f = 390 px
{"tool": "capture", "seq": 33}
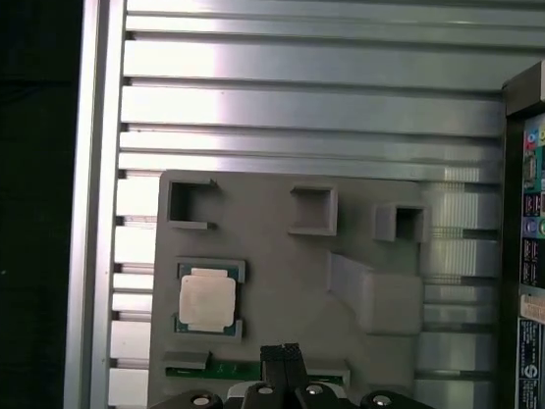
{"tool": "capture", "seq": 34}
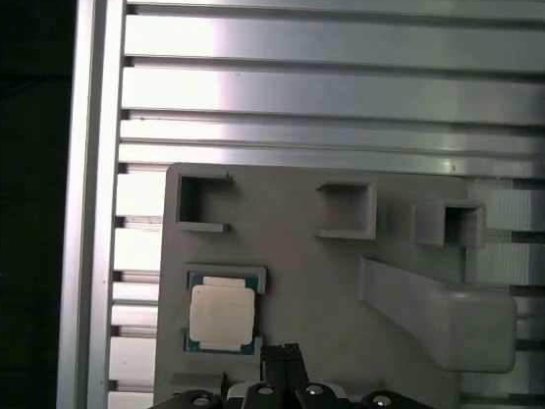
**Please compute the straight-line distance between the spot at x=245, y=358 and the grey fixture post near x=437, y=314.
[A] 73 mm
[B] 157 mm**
[B] 157 mm

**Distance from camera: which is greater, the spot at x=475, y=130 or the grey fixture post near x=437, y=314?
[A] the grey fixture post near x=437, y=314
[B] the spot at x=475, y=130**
[B] the spot at x=475, y=130

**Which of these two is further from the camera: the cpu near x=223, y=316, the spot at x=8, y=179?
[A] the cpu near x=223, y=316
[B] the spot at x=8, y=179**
[B] the spot at x=8, y=179

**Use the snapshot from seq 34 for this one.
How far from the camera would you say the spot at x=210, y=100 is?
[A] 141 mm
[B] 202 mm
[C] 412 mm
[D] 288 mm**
[D] 288 mm

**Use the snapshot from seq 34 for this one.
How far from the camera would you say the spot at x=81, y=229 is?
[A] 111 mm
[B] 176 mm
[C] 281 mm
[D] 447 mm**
[C] 281 mm

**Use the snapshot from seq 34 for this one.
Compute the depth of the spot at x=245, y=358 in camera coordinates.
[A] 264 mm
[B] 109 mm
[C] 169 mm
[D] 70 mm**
[A] 264 mm

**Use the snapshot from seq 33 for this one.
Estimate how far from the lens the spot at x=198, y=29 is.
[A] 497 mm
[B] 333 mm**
[B] 333 mm

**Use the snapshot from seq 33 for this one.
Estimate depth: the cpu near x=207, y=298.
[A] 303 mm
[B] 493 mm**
[A] 303 mm

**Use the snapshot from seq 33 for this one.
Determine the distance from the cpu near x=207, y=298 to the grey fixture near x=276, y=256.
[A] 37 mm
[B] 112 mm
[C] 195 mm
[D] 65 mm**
[D] 65 mm

